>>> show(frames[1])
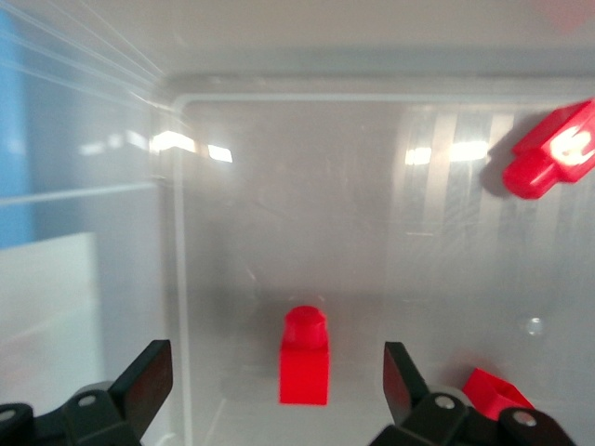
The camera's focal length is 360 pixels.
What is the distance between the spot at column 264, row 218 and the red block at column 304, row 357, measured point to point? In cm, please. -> roughly 9.3cm
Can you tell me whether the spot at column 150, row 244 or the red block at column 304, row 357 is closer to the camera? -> the red block at column 304, row 357
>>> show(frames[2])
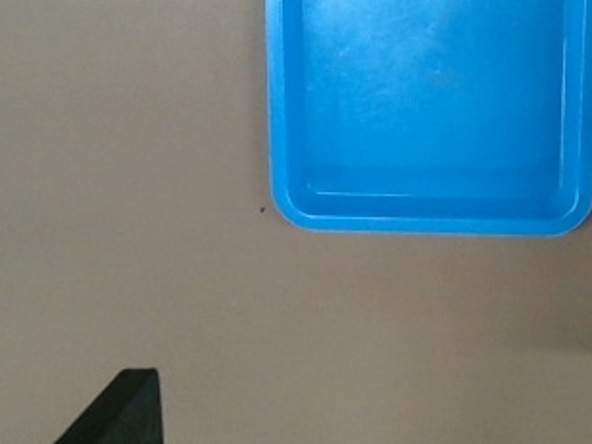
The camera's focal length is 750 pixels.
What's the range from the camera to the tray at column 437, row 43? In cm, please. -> roughly 59.5cm
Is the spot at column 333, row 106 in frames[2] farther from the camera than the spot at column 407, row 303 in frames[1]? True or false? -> true
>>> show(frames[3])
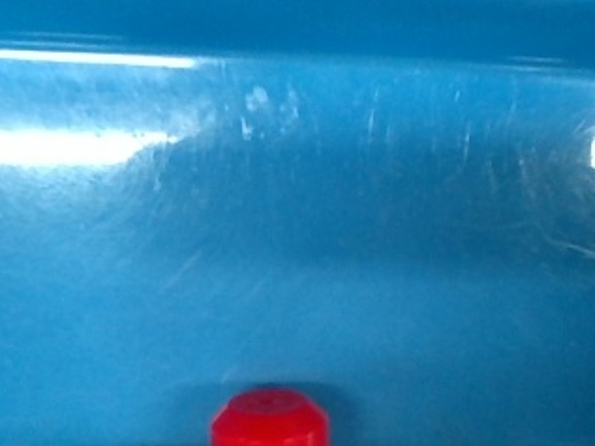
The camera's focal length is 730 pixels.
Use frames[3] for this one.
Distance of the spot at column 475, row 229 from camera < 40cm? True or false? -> true
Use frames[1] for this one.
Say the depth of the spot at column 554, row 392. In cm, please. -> roughly 25.5cm
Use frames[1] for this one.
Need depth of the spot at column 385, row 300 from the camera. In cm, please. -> roughly 25.1cm
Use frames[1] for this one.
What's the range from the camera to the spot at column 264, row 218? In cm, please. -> roughly 24.6cm
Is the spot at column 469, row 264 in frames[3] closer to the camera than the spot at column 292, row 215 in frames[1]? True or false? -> true
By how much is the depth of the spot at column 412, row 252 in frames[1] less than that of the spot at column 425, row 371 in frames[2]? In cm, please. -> 43.4cm
